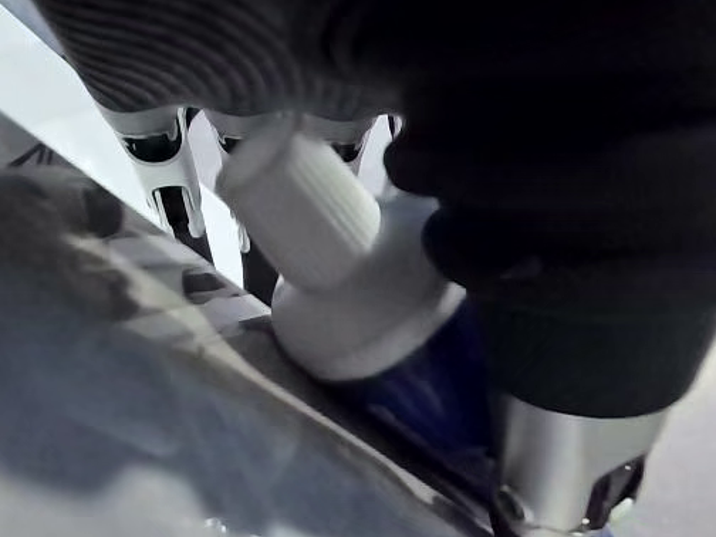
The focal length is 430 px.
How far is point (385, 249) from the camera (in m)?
0.079
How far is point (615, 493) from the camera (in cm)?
15.1
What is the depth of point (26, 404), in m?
0.112
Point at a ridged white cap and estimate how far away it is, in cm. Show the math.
Position in the image: (308, 213)
Opposite edges: (256, 241), (346, 165)
Span in the image = √((346 − 256)² + (241 − 165)²) = 118 px
Actual span ≈ 2.4 cm
Distance = focal length × actual span ÷ span in the image = 430 × 2.4 ÷ 118 = 8.7 cm
